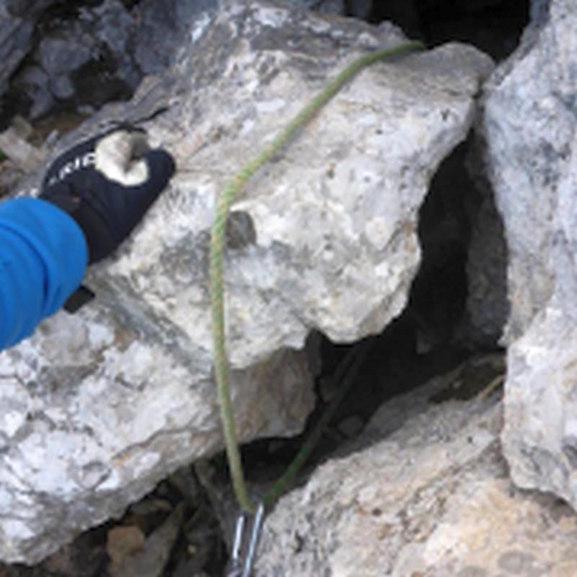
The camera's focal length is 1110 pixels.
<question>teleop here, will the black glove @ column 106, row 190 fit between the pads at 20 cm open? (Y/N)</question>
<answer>Y</answer>
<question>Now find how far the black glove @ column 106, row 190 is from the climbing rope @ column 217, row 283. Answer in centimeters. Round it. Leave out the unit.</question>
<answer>14</answer>
